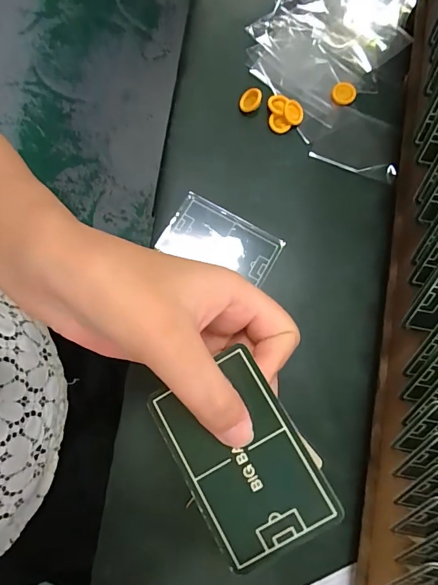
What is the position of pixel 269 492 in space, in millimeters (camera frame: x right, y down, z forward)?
(22, 86, 174)

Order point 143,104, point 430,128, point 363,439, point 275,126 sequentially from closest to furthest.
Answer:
1. point 430,128
2. point 363,439
3. point 275,126
4. point 143,104

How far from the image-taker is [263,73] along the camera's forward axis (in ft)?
1.179

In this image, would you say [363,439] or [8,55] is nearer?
[363,439]

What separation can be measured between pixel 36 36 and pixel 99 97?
28.3 cm

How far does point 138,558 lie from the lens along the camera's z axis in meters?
0.274

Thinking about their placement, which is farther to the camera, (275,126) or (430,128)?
(275,126)

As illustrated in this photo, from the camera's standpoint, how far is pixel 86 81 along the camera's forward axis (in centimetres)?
122.0

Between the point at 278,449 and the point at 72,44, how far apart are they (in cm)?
138.9

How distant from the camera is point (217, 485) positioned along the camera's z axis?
17.8 centimetres

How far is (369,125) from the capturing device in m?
0.351

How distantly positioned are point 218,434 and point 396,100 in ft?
1.106

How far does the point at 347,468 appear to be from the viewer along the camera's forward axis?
11.27 inches

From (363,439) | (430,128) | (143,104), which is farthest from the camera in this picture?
(143,104)

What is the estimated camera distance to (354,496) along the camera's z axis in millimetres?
283

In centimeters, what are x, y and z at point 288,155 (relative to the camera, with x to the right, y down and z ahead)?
(6.0, -11.8, 34.7)

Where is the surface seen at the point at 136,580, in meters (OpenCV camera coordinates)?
(-0.055, 0.192, 0.269)

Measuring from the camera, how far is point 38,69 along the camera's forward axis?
1.233 metres

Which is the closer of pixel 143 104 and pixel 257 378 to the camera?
pixel 257 378

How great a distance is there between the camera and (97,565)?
0.272m

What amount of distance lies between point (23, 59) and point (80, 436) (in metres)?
1.286

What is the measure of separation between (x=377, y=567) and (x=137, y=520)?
0.523ft

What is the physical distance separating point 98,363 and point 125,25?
4.279ft
